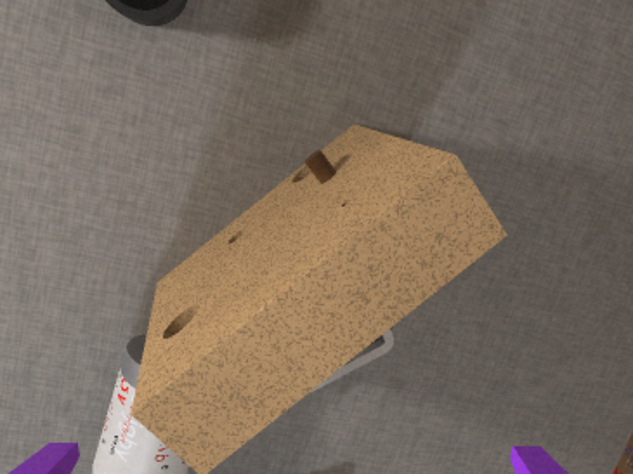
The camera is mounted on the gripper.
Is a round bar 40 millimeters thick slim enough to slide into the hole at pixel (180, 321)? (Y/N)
N
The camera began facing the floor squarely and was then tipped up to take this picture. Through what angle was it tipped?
19 degrees
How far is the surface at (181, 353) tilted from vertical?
0 degrees
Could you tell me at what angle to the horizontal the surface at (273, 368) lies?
0 degrees
